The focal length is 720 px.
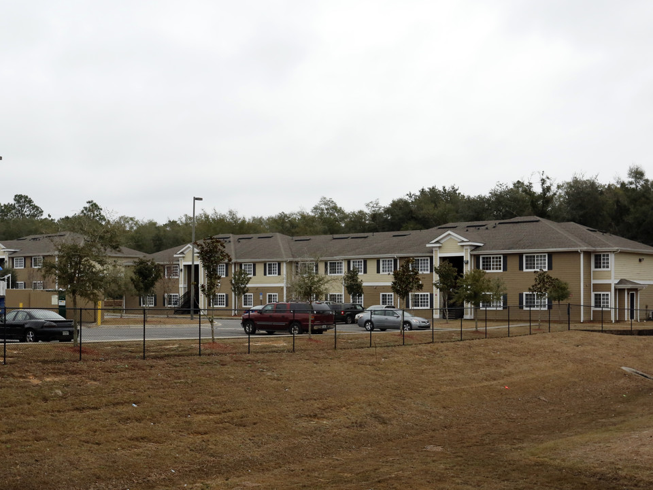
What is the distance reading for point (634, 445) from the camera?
59.9 feet

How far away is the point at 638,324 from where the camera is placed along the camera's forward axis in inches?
2034

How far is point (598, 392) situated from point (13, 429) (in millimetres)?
23479

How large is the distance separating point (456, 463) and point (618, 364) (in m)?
22.4

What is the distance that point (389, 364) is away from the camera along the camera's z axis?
1126 inches

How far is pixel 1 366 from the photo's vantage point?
19815 mm

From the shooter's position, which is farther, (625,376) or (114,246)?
(625,376)

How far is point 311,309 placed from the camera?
1305 inches

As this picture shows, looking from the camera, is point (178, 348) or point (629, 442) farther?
point (178, 348)

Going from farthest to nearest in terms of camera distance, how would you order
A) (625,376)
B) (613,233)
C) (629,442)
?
(613,233) → (625,376) → (629,442)

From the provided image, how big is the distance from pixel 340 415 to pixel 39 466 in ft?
31.5

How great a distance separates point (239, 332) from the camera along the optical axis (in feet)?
132

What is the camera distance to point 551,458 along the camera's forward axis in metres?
17.4

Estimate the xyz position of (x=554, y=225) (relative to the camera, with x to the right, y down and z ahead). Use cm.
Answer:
(1933, -164, 6199)

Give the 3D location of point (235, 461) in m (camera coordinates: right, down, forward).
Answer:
(-2.16, 5.11, 17.00)

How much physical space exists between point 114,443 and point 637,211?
66325mm

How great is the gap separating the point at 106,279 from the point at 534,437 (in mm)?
16179

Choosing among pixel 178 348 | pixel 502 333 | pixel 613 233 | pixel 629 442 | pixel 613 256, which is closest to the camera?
pixel 629 442

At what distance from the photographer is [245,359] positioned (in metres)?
25.4

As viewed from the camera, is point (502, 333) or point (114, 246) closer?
point (114, 246)

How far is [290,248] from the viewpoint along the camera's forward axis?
74.2m

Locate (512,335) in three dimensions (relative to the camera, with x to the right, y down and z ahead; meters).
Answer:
(10.33, 5.05, 40.58)

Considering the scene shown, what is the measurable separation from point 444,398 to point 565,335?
18619 mm
